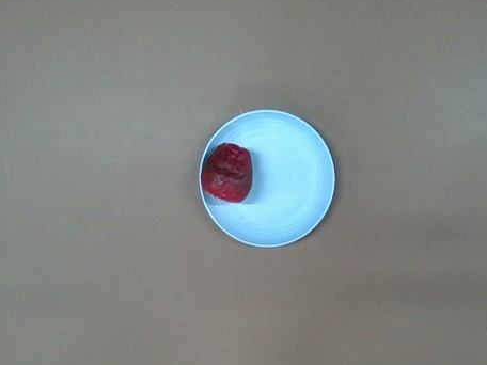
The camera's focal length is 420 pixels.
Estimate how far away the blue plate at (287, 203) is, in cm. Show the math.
Physical size ~ 20.1 cm
Opposite edges: (267, 110), (267, 247)
Size in pixels = 247 - 110 = 137 px
Depth = focal length * physical size / size in pixels = 420 * 20.1 / 137 = 61.6 cm
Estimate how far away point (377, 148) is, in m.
0.61
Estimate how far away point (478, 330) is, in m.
0.66
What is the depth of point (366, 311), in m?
0.66
